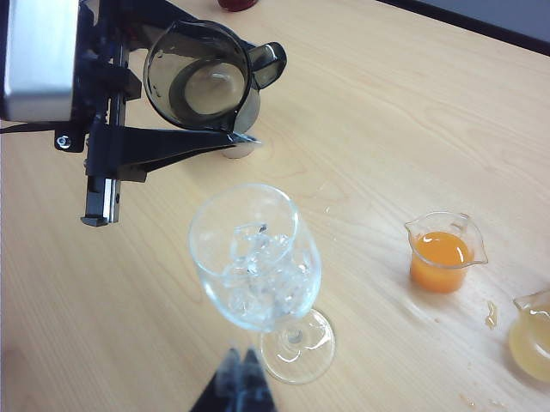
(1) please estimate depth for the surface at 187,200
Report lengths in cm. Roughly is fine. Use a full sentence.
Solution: The estimated depth of the surface at 187,200 from the camera is 52 centimetres.
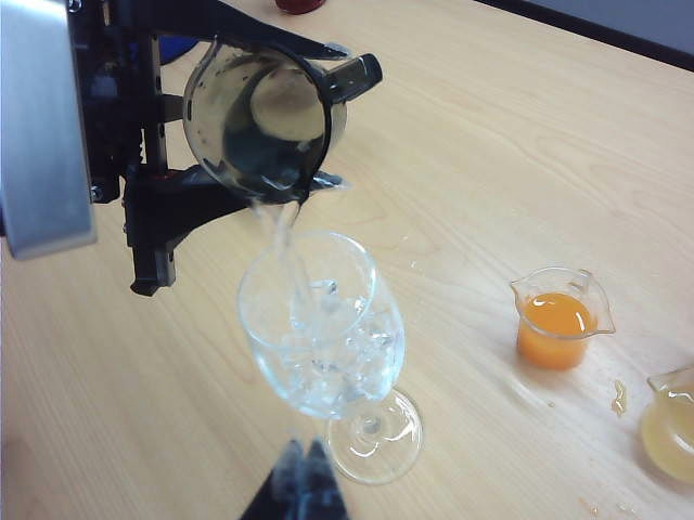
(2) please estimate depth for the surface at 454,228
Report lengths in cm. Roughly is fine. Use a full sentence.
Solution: The estimated depth of the surface at 454,228 from the camera is 48 centimetres.
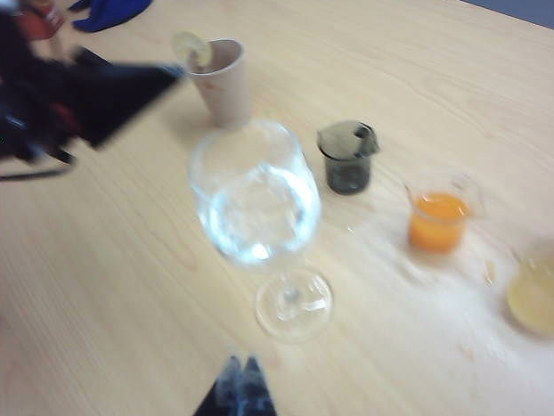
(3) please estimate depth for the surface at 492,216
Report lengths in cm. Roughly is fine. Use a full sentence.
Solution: The estimated depth of the surface at 492,216 from the camera is 40 centimetres.
